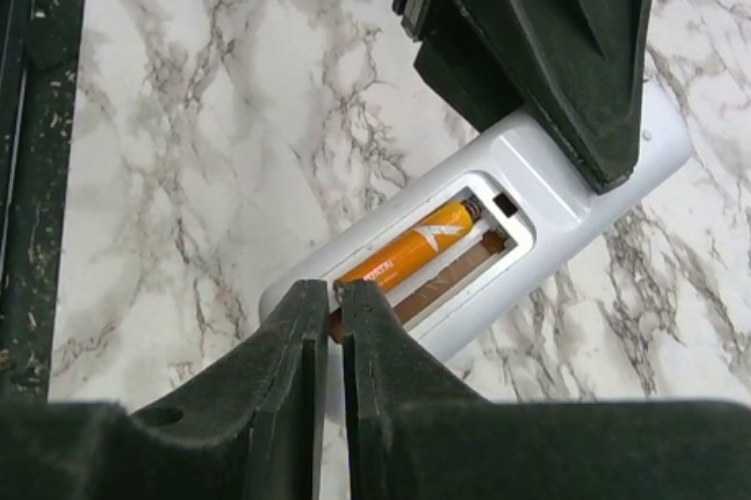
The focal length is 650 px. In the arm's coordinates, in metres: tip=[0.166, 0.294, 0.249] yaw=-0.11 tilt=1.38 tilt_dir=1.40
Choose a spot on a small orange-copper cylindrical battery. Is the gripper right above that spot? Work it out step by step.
Small orange-copper cylindrical battery: pixel (450, 223)
Where the gripper would land: (219, 447)
Gap right in the picture: about 0.031 m
Gap up in the picture: about 0.026 m
Picture right, in the arm's axes = (cos(yaw), sin(yaw)) = (cos(-0.11), sin(-0.11)) = (0.994, -0.110)
Picture up, in the arm's axes = (-sin(yaw), cos(yaw)) = (0.110, 0.994)
Move = gap right * picture right + gap up * picture up = 0.031 * (0.994, -0.110) + 0.026 * (0.110, 0.994) = (0.034, 0.022) m
New position = tip + move = (0.166, 0.294) + (0.034, 0.022) = (0.200, 0.316) m
Distance to move = sqrt(0.034^2 + 0.022^2) = 0.040 m
Lined up (within 0.02 m)? 0.040 >= 0.02, so no
